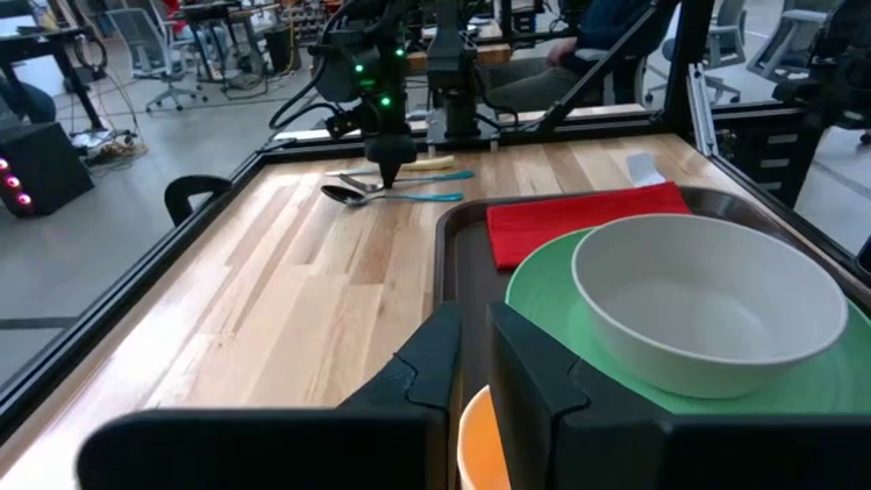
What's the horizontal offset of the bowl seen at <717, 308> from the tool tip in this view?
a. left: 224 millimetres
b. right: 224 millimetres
b. right: 224 millimetres
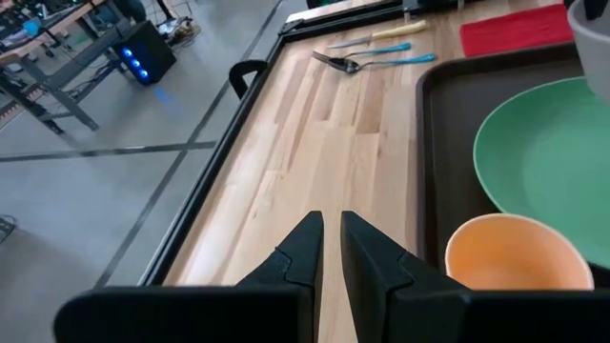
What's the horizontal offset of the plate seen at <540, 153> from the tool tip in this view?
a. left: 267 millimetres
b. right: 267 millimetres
b. right: 267 millimetres
